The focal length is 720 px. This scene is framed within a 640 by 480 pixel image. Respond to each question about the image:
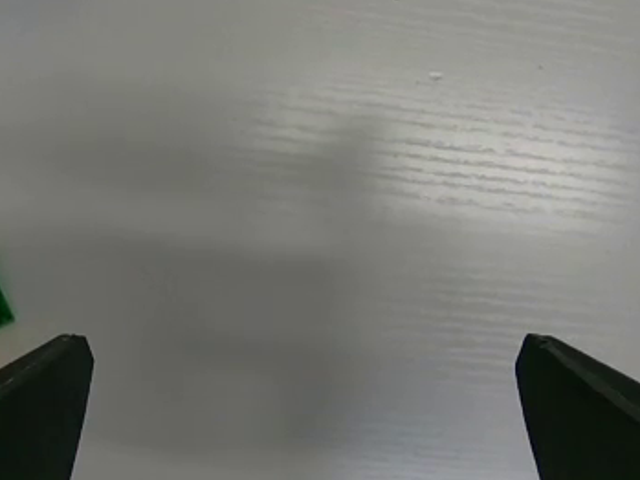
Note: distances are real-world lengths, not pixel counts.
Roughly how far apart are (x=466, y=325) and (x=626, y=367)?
60 millimetres

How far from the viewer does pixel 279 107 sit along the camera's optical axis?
0.255 m

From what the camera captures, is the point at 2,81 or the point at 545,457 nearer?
the point at 545,457

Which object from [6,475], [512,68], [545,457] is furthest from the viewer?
[512,68]

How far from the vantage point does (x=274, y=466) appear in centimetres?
26.8

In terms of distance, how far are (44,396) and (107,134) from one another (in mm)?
153

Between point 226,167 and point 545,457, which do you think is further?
point 226,167

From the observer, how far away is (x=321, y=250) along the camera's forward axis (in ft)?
0.850

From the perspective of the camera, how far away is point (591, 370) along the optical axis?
11.7 centimetres

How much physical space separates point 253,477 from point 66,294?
97 millimetres

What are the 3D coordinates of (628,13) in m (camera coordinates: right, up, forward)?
(0.106, 0.078, 0.247)

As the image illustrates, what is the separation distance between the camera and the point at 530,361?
0.141m

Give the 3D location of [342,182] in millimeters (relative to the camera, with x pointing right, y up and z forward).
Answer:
(8, 20, 256)

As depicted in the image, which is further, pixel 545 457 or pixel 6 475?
pixel 545 457

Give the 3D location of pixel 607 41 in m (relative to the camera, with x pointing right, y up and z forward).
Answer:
(0.099, 0.069, 0.249)

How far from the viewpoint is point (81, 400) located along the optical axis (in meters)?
0.142

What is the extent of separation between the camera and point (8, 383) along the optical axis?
110mm

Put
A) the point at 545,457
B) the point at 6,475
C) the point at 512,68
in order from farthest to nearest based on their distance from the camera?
the point at 512,68
the point at 545,457
the point at 6,475

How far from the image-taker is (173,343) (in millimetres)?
264

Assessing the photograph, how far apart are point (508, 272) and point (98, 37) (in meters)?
0.168

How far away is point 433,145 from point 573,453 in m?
0.152

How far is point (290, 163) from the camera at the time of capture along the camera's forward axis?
256 mm

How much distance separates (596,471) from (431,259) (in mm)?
152
